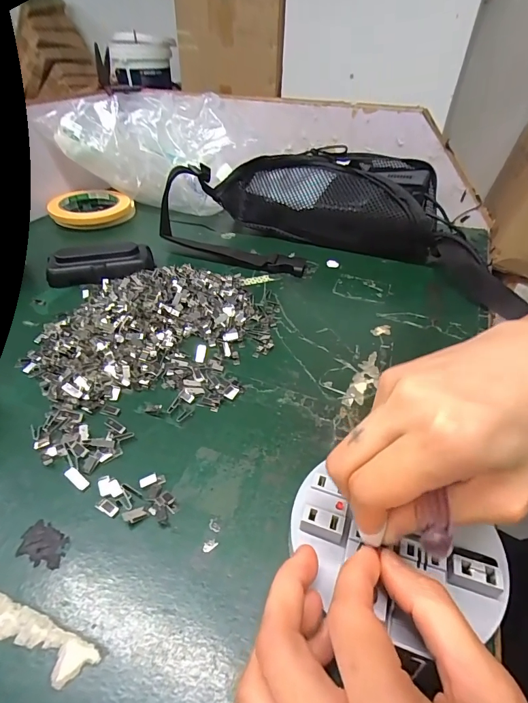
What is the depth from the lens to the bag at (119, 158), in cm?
52.3
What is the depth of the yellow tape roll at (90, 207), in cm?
54.6
